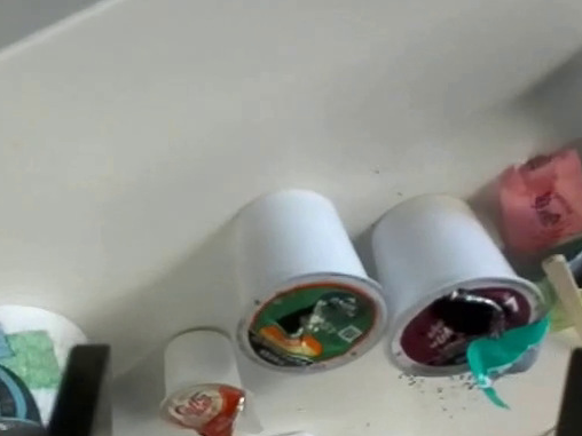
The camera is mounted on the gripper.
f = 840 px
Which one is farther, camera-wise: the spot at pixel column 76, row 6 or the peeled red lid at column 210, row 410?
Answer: the peeled red lid at column 210, row 410
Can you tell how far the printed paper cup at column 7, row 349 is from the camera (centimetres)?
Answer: 27.0 centimetres
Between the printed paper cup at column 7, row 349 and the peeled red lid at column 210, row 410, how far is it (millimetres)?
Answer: 79 millimetres
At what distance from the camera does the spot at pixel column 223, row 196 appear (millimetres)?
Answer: 273 millimetres
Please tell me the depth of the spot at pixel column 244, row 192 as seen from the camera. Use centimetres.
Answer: 27.5 centimetres
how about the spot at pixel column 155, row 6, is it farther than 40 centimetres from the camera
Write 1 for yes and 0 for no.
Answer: 0
